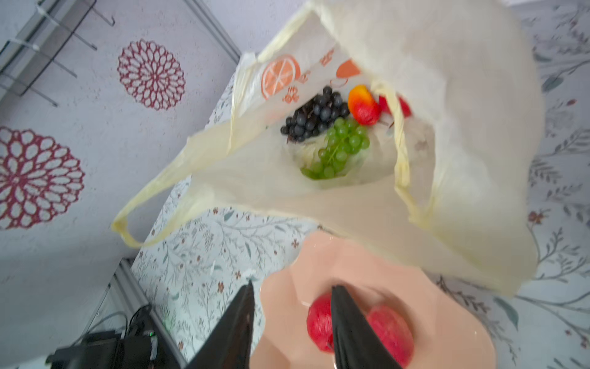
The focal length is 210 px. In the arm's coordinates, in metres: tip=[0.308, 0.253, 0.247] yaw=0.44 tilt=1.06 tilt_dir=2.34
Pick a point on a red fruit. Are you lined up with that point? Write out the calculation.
Red fruit: at (320, 309)
Spot straight below the gripper: (377, 302)
Offset right in the picture ≈ -0.065 m
Offset up in the picture ≈ -0.007 m
Picture right, in the arm's axes = (cos(yaw), sin(yaw)) = (cos(0.44), sin(0.44)) = (0.905, 0.426)
Picture up, in the arm's axes = (-sin(yaw), cos(yaw)) = (-0.426, 0.905)
Move = offset right × picture right + offset up × picture up = -0.065 × (0.905, 0.426) + (-0.007) × (-0.426, 0.905) = (-0.056, -0.034) m
New position = tip + move = (0.308, 0.253) + (-0.056, -0.034) = (0.252, 0.219) m
Distance to move = √((-0.056)² + (-0.034)²) = 0.066 m
Lined up (within 0.02 m)? 0.066 ≥ 0.02, so no
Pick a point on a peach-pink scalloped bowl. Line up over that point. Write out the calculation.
Peach-pink scalloped bowl: at (451, 339)
Spot straight below the gripper: (377, 302)
Offset right in the picture ≈ 0.065 m
Offset up in the picture ≈ -0.028 m
Picture right, in the arm's axes = (cos(yaw), sin(yaw)) = (cos(0.44), sin(0.44)) = (0.905, 0.426)
Picture up, in the arm's axes = (-sin(yaw), cos(yaw)) = (-0.426, 0.905)
Move = offset right × picture right + offset up × picture up = 0.065 × (0.905, 0.426) + (-0.028) × (-0.426, 0.905) = (0.071, 0.002) m
New position = tip + move = (0.308, 0.253) + (0.071, 0.002) = (0.379, 0.255) m
Distance to move = √(0.071² + 0.002²) = 0.071 m
Lined up before the move (within 0.02 m)? 0.071 ≥ 0.02, so no
